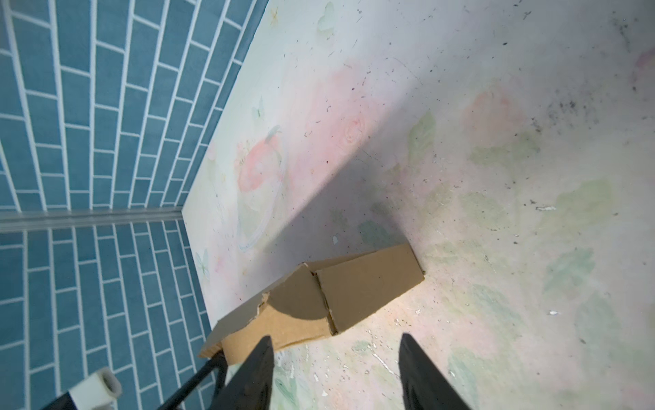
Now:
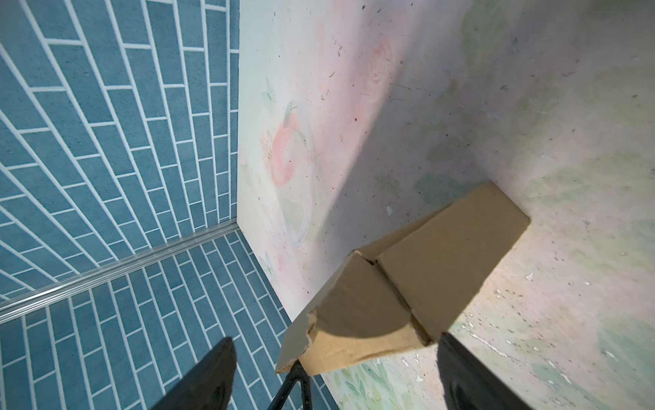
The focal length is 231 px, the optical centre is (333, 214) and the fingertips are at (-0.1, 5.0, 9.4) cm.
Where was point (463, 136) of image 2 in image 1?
[396, 202]
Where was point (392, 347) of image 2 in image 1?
[310, 336]
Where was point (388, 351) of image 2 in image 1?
[306, 339]
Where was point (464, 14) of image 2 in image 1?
[412, 126]
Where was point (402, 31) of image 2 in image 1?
[374, 117]
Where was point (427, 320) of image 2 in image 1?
[337, 319]
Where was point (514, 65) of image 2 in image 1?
[432, 169]
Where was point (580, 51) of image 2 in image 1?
[464, 176]
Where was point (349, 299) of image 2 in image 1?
[292, 292]
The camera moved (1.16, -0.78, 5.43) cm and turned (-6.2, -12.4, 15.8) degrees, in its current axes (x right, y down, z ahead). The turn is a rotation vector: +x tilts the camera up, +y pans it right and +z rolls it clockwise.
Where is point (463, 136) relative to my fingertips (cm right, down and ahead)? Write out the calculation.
Same point in image 1: (396, 202)
Lens distortion: small
With the camera's turn undone = (396, 202) rotated by (6.2, 12.4, -15.8) degrees = (445, 149)
Disparity in x = 445 - 463 = -18 px
Pixels from centre = 445 - 333 = 112 px
Depth = (focal length * move right - pixels from centre * move ahead) / disparity = (231 * 1.16 - 112 * 5.43) / (-18) = (267.96 - 608.16) / (-18) = -340.2 / (-18) = 18.9 cm
Right of the camera ≈ 10.7 cm
Down from the camera ≈ -6.0 cm
From the fingertips = (right, down, depth) - fingertips = (10.7, -6.0, 18.9) - (-0.1, 5.0, 9.4) = (10.8, -11.0, 9.5) cm
Is that point where the fingertips would close? no
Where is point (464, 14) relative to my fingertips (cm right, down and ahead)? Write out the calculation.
Same point in image 1: (412, 126)
Lens distortion: small, but non-square pixels can throw off triangulation
Depth ≈ 16.6 cm
Right of the camera ≈ 9.4 cm
Down from the camera ≈ -13.5 cm
From the fingertips = (right, down, depth) - fingertips = (9.4, -13.5, 16.6) - (-0.1, 5.0, 9.4) = (9.5, -18.5, 7.2) cm
Is that point where the fingertips would close? no
